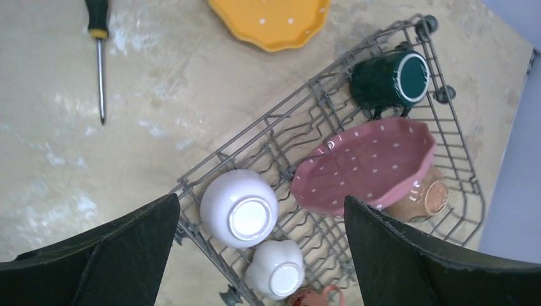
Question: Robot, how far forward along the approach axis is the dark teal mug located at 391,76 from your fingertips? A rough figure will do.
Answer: 0.26 metres

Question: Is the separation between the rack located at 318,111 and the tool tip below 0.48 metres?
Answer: yes

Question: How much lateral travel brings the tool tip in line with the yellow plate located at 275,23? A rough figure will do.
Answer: 0.01 metres right

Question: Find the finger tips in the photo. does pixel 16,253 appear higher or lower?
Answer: lower

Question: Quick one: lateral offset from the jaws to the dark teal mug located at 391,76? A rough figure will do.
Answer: 0.18 metres right

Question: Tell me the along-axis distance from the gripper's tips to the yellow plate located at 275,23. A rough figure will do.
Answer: 0.32 metres

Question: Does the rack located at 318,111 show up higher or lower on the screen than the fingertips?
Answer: higher

